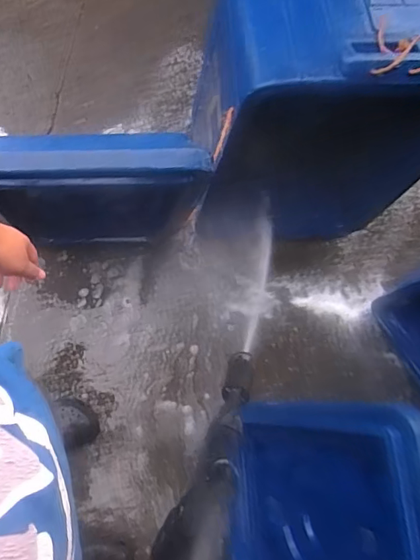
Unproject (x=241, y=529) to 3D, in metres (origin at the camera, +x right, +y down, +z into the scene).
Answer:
(0.059, 0.628, 1.286)

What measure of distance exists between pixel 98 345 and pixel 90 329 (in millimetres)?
51

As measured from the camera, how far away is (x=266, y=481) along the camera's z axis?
4.126 ft

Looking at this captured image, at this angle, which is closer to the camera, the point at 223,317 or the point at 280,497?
the point at 280,497

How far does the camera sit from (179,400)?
137.5cm

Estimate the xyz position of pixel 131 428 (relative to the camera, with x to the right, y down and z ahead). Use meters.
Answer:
(-0.231, 0.416, 1.346)

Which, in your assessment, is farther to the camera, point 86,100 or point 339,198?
point 86,100

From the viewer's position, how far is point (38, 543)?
0.297 meters

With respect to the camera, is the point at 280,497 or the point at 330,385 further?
the point at 330,385

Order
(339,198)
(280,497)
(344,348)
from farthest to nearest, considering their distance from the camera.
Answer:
(344,348) → (339,198) → (280,497)

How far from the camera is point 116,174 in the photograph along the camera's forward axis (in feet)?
2.668

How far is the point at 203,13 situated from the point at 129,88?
1.180 feet

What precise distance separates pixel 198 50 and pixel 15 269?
4.327ft

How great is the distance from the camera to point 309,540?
1135 millimetres

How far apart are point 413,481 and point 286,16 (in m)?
0.819

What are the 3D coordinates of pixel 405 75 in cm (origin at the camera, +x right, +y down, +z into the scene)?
(31.7, -35.3, 91.1)

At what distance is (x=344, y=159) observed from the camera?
4.133ft

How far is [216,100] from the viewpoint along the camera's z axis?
3.694ft

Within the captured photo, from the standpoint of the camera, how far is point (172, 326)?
1421mm

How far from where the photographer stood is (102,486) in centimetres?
129.2

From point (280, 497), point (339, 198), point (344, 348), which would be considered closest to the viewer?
point (280, 497)

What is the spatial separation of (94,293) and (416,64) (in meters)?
0.932

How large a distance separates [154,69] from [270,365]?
40.03 inches
